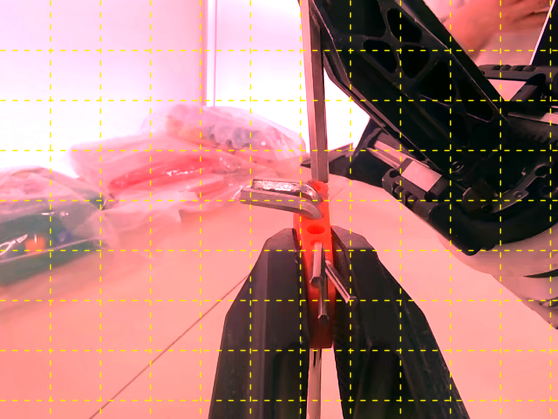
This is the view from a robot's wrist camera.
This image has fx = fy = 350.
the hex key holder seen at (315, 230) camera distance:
9 cm
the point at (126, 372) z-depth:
27 cm
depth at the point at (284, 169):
71 cm
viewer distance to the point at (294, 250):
8 cm
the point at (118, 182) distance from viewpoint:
46 cm
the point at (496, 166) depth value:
9 cm
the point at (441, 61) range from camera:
8 cm
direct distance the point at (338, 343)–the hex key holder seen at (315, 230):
3 cm
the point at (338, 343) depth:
7 cm
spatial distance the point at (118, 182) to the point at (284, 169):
34 cm
